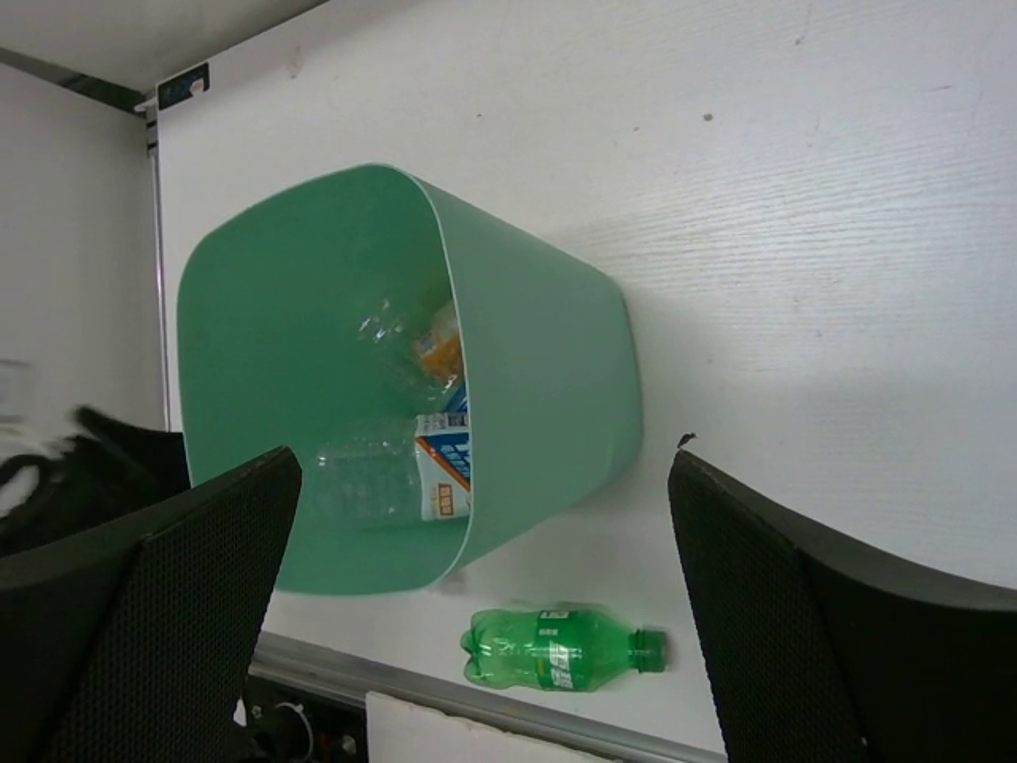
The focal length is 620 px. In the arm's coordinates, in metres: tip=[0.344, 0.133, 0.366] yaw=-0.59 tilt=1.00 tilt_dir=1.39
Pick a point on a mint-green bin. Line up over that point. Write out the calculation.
Mint-green bin: at (280, 286)
Spot straight below the gripper: (756, 413)
Error right in the image ≈ -0.250 m
Error up in the image ≈ 0.080 m
Image right, in the arm's axes = (cos(yaw), sin(yaw)) = (cos(-0.59), sin(-0.59)) = (0.831, -0.556)
Image up, in the arm's axes = (-sin(yaw), cos(yaw)) = (0.556, 0.831)
Move = error right · image right + error up · image up = -0.250 · (0.831, -0.556) + 0.080 · (0.556, 0.831) = (-0.163, 0.205) m
New position = tip + move = (0.344, 0.133) + (-0.163, 0.205) = (0.181, 0.338) m
Distance to move = √((-0.163)² + 0.205²) = 0.262 m
Lined up before moving (within 0.02 m)? 0.262 ≥ 0.02, so no
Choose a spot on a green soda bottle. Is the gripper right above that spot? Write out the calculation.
Green soda bottle: at (549, 650)
Spot straight below the gripper: (756, 413)
Error right in the image ≈ -0.139 m
Error up in the image ≈ -0.184 m
Image right, in the arm's axes = (cos(yaw), sin(yaw)) = (cos(-0.59), sin(-0.59)) = (0.831, -0.556)
Image up, in the arm's axes = (-sin(yaw), cos(yaw)) = (0.556, 0.831)
Move = error right · image right + error up · image up = -0.139 · (0.831, -0.556) + (-0.184) · (0.556, 0.831) = (-0.218, -0.076) m
New position = tip + move = (0.344, 0.133) + (-0.218, -0.076) = (0.126, 0.057) m
Distance to move = √((-0.218)² + (-0.076)²) = 0.231 m
Lined up (within 0.02 m)? 0.231 ≥ 0.02, so no
